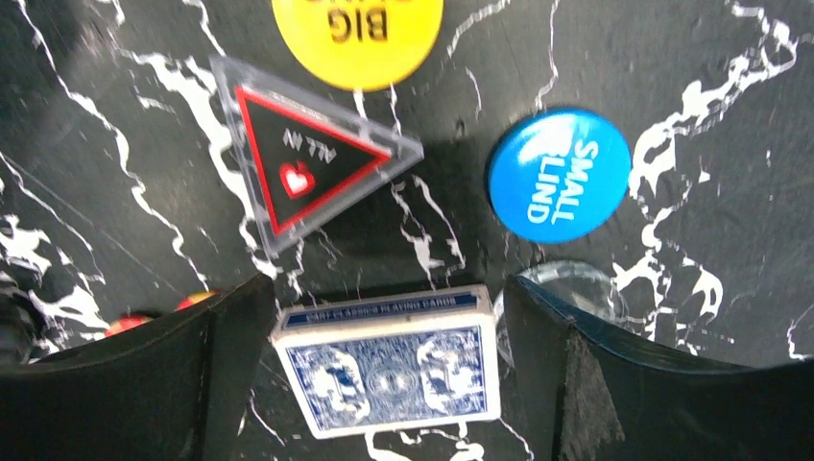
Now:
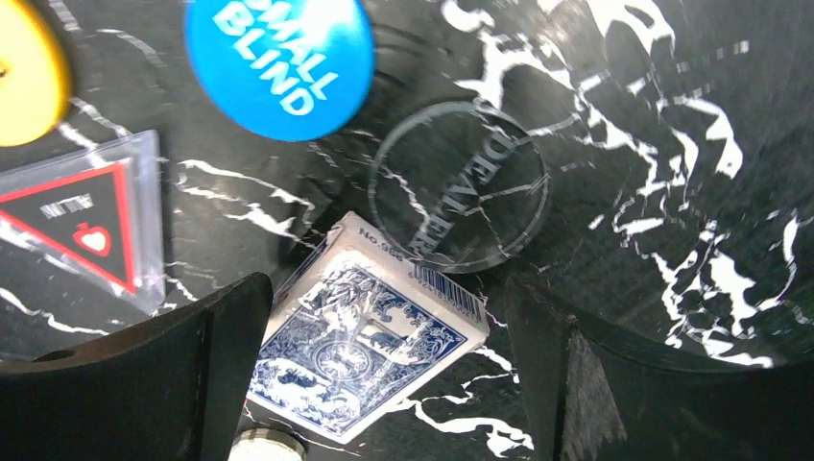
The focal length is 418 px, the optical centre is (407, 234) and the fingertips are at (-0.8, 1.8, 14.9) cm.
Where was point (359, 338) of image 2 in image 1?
[422, 374]
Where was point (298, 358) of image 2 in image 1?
[363, 363]
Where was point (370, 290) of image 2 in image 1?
[468, 352]
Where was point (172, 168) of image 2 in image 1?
[404, 175]
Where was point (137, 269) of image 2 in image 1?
[302, 222]
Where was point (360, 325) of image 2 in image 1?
[434, 367]
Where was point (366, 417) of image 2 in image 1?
[357, 427]
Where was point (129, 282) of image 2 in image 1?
[282, 226]
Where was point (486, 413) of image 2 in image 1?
[414, 457]
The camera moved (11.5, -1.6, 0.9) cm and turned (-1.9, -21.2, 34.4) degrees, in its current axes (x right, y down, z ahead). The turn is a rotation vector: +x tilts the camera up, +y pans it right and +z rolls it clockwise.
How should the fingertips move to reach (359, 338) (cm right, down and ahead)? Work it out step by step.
In image 1: (422, 374)
Lens distortion: small
Corrected for the turn = (422, 374) rotated by (1.9, 21.2, -34.4) degrees = (661, 290)
Parallax in x = 661 − 359 = 302 px
Pixels from centre = 661 − 407 = 254 px
Depth = (focal length × move right − pixels from centre × move ahead) ÷ parallax = (418 × 11.5 − 254 × 0.9) ÷ 302 = (4807 − 228.6) ÷ 302 = 4578.4 ÷ 302 = 15.2 cm
Right of the camera = (x − centre x) × depth ÷ focal length = (359 − 407) × 15.2 ÷ 418 = -1.7 cm
Down from the camera = (y − centre y) × depth ÷ focal length = (338 − 234) × 15.2 ÷ 418 = 3.8 cm
From the fingertips = (right, down, depth) − fingertips = (-1.7, 3.8, 15.2) − (-0.8, 1.8, 14.9) = (-0.9, 2.0, 0.3) cm
Between the fingers? maybe
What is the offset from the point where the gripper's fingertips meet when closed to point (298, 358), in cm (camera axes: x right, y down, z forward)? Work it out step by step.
In image 1: (363, 363)
Lens distortion: small
Corrected for the turn = (363, 363) rotated by (1.9, 21.2, -34.4) degrees = (593, 311)
Parallax in x = 593 − 298 = 295 px
Pixels from centre = 593 − 407 = 186 px
Depth = (focal length × move right − pixels from centre × move ahead) ÷ parallax = (418 × 11.5 − 186 × 0.9) ÷ 295 = (4807 − 167.4) ÷ 295 = 4639.6 ÷ 295 = 15.7 cm
Right of the camera = (x − centre x) × depth ÷ focal length = (298 − 407) × 15.7 ÷ 418 = -4.1 cm
Down from the camera = (y − centre y) × depth ÷ focal length = (358 − 234) × 15.7 ÷ 418 = 4.7 cm
From the fingertips = (right, down, depth) − fingertips = (-4.1, 4.7, 15.7) − (-0.8, 1.8, 14.9) = (-3.3, 2.9, 0.8) cm
Between the fingers? no
